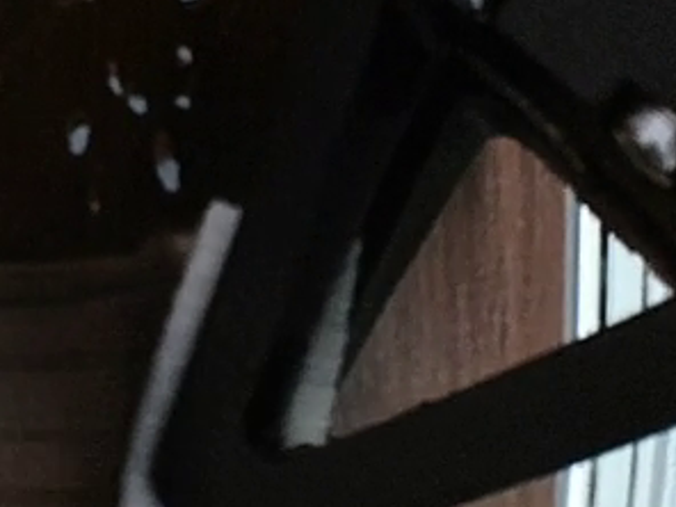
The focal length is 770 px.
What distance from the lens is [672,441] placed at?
225 millimetres

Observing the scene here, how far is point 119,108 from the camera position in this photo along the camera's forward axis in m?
0.086

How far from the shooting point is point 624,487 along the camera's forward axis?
0.205m

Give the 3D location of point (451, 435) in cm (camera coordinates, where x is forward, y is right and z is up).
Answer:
(6.5, 1.0, -1.6)

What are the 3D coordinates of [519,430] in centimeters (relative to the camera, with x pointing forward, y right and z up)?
(6.2, 1.5, -1.5)

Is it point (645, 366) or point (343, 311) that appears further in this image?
point (343, 311)

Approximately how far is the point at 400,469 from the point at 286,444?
0.019 meters

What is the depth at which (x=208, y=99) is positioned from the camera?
0.312ft

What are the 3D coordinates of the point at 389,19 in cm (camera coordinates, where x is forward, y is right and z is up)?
(6.7, 0.5, 2.1)

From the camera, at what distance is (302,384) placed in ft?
0.277

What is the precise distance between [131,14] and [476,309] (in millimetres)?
85

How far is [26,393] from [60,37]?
40mm

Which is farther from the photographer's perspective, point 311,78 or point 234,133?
point 234,133

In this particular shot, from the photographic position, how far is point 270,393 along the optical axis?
0.263ft

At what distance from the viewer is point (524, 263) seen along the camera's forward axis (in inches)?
6.09

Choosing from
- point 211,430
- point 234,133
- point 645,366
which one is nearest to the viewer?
point 645,366

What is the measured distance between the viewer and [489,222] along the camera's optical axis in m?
0.144

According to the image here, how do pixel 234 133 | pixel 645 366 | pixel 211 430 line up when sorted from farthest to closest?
pixel 234 133 → pixel 211 430 → pixel 645 366

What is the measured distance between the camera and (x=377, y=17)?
0.066 m

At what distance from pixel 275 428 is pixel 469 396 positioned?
1.04 inches

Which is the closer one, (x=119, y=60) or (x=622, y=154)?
(x=622, y=154)

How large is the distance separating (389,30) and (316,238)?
0.021 metres
